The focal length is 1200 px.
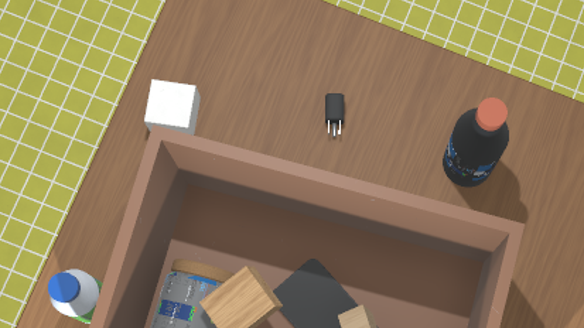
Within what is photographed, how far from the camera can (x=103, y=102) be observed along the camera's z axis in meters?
2.08

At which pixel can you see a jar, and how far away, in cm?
(185, 311), 129.9 cm

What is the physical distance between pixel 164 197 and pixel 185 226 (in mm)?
114

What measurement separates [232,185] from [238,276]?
0.12 m

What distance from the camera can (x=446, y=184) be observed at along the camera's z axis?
1.41 m

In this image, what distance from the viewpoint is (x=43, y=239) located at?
2.04 m

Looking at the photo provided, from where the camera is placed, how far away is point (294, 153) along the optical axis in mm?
1420

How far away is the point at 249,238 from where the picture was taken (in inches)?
55.00

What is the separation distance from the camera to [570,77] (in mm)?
2064

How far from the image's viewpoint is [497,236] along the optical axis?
1.21 m

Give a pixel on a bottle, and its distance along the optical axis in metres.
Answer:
(75, 294), 1.239 metres

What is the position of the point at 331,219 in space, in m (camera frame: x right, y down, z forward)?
(0.045, 0.064, 1.382)

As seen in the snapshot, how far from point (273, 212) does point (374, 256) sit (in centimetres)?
12.7

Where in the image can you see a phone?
(321, 324)

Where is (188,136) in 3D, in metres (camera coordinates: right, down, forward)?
(-0.101, -0.027, 1.202)

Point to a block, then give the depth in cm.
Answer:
(173, 106), 138.5 cm

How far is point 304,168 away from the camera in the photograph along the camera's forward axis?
119.0 centimetres
